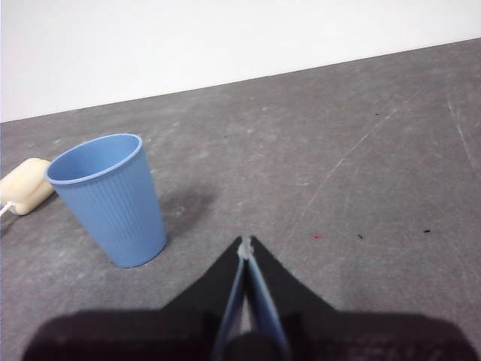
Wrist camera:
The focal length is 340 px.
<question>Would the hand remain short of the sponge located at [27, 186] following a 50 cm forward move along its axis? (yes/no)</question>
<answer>No</answer>
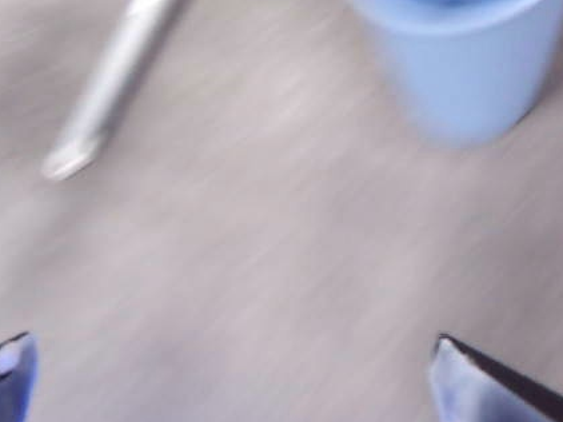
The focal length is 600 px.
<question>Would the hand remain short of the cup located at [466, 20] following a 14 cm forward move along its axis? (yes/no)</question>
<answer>No</answer>
